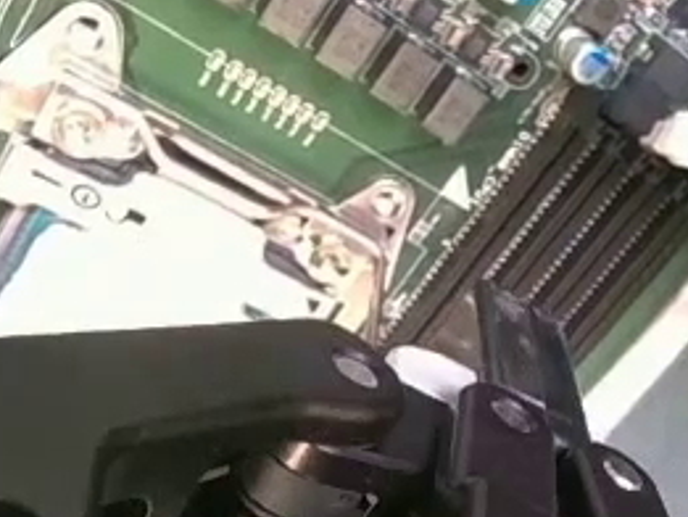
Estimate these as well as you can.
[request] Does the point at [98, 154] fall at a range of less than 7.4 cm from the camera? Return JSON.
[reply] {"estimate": false}
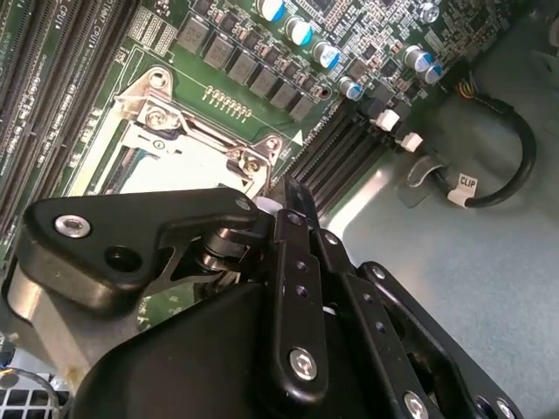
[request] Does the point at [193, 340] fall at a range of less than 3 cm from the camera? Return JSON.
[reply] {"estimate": false}
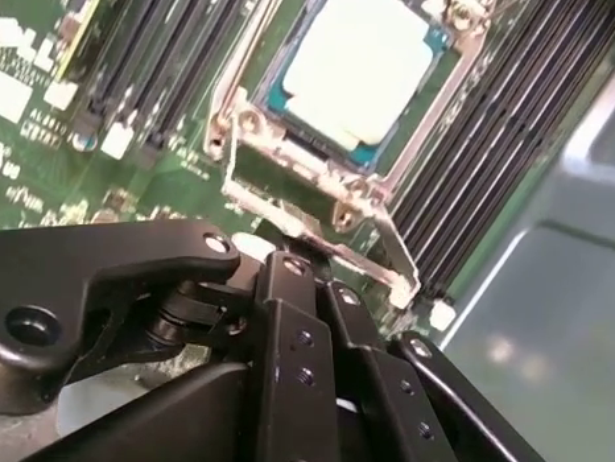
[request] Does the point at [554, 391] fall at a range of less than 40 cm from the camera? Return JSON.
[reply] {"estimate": true}
